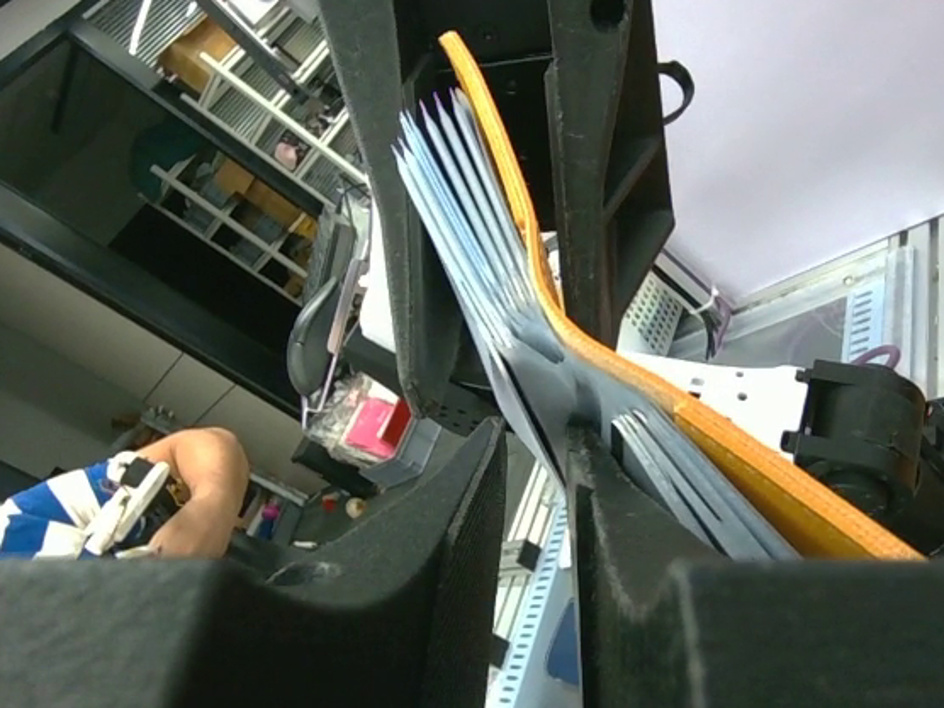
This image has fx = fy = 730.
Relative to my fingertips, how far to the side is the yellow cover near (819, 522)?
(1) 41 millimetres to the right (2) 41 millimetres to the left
(1)
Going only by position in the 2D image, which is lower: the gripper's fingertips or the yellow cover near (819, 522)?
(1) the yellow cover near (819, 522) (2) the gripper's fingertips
(1)
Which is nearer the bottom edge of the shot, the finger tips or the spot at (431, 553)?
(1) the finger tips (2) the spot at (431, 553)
(2)
